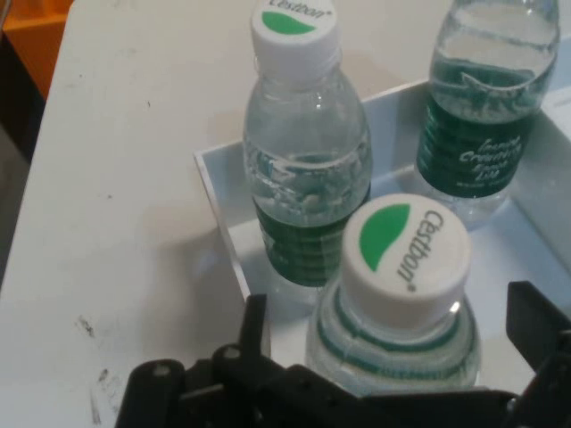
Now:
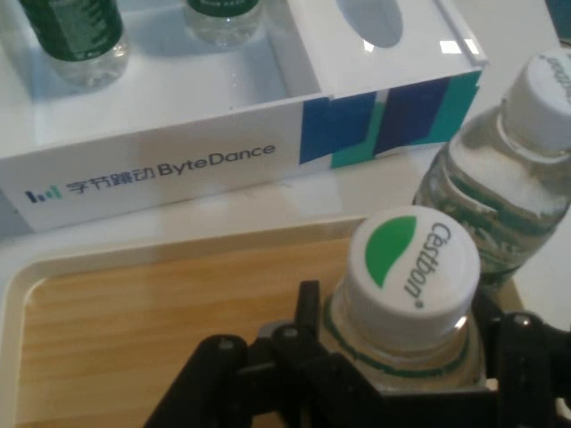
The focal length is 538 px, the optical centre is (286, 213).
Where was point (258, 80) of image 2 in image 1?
[529, 264]
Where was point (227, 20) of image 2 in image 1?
[486, 197]
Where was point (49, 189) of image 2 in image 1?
out of view
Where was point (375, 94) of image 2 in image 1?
out of view
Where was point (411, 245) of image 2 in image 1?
moved
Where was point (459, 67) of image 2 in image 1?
out of view
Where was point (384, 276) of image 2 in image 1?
moved
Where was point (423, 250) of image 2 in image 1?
moved
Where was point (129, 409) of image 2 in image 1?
out of view
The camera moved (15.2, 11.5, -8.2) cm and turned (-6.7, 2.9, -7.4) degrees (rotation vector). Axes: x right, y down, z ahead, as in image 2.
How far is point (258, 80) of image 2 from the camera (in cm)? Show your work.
Match in image 1: (529, 264)
Lens distortion: small
Without the rotation = (529, 264) rotated by (6.7, -2.9, 7.4) degrees = (491, 229)
Shift in x = 491 - 258 = 233 px
Pixels from centre = 491 - 286 = 205 px
Depth = (focal length * move right - pixels from centre * move ahead) / shift = (538 * 15.2 - 205 * (-8.2)) / 233 = (8177.6 - (-1681)) / 233 = 9858.6 / 233 = 42.3 cm
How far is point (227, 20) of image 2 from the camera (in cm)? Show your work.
Match in image 1: (486, 197)
Lens distortion: small
Without the rotation = (486, 197) rotated by (6.7, -2.9, 7.4) degrees = (461, 159)
Shift in x = 461 - 227 = 234 px
Pixels from centre = 461 - 286 = 175 px
Depth = (focal length * move right - pixels from centre * move ahead) / shift = (538 * 15.2 - 175 * (-8.2)) / 234 = (8177.6 - (-1435)) / 234 = 9612.6 / 234 = 41.1 cm
